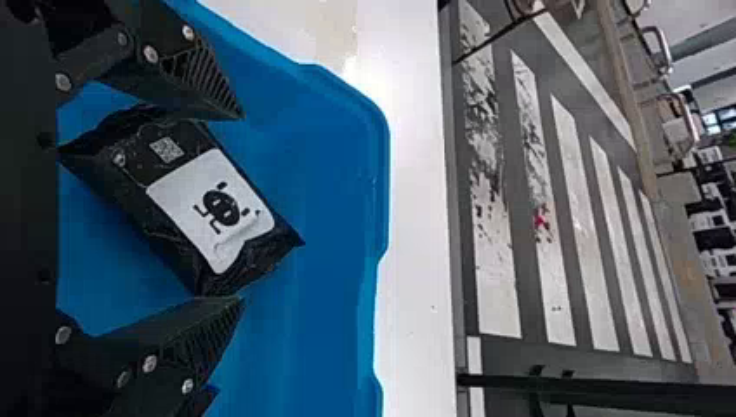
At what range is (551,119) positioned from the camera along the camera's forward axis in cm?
324.8

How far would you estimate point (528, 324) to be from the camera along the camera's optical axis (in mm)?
2081

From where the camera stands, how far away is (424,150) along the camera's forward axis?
46.6 cm

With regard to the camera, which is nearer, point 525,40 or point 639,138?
point 525,40

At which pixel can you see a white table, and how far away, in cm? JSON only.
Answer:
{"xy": [414, 216], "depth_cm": 41.7}

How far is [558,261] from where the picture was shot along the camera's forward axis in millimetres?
2579

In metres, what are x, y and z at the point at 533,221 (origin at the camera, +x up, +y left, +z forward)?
(-0.095, -1.060, 2.482)

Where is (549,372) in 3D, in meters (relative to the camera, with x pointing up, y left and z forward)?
(-0.929, -0.987, 2.096)

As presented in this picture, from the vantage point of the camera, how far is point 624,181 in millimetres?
4522

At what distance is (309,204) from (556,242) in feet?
8.890

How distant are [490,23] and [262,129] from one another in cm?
308.3

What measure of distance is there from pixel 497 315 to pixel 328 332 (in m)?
1.824

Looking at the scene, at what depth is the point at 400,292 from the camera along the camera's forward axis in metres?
0.369

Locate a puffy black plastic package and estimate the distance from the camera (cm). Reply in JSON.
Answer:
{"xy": [153, 209], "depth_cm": 19.5}

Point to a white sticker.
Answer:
(179,197)

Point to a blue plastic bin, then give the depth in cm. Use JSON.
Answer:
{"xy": [335, 174], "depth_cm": 30.0}

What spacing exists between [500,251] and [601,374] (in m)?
1.369

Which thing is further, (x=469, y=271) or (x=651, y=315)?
(x=651, y=315)

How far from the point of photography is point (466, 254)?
1.842 metres

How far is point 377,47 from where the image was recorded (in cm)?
45.5

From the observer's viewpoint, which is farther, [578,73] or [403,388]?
[578,73]
